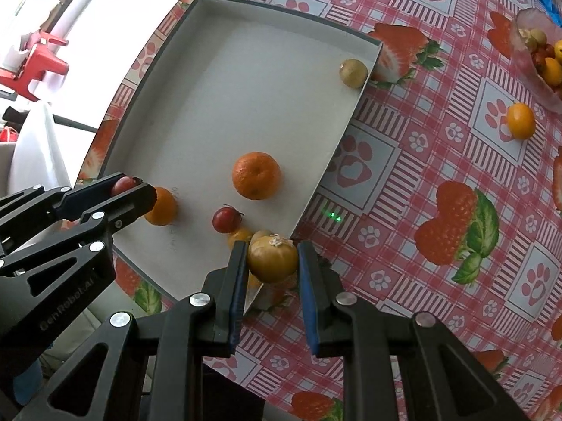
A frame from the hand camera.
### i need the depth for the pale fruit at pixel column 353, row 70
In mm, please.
212

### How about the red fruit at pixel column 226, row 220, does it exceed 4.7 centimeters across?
No

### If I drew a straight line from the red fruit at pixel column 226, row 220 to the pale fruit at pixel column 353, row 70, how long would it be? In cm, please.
17

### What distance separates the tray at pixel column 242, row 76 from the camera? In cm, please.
26

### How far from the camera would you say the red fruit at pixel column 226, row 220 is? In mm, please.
231

